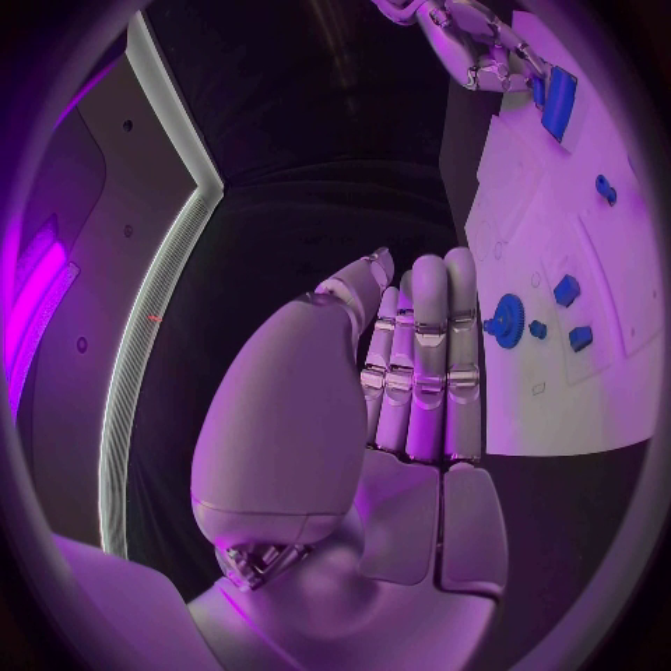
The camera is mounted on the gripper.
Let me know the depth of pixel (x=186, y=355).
roughly 41.4in

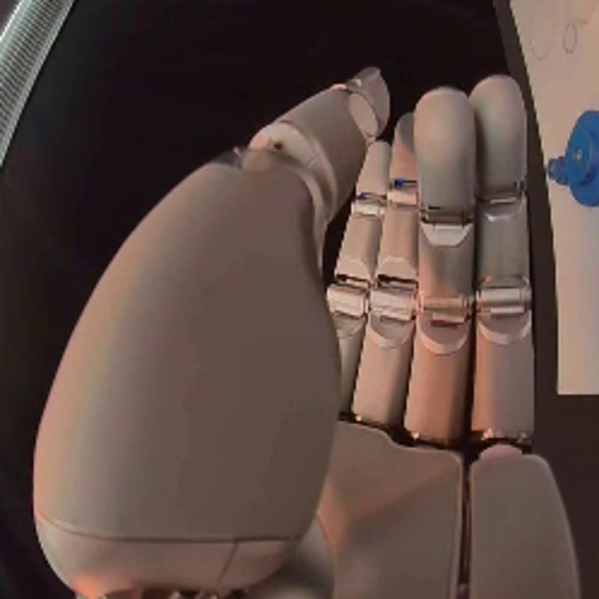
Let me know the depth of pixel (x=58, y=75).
roughly 44.5in

